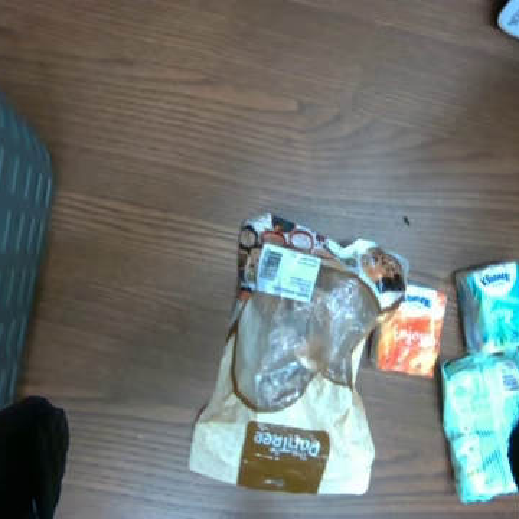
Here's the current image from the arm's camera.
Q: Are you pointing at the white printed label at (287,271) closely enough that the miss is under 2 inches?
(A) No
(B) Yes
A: (A) No
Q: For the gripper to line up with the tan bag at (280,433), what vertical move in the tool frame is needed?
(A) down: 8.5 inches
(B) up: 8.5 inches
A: (A) down: 8.5 inches
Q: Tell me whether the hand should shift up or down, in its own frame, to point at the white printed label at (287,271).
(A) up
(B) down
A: (B) down
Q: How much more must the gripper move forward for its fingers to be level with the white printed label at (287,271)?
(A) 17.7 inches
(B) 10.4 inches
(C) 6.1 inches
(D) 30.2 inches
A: (B) 10.4 inches
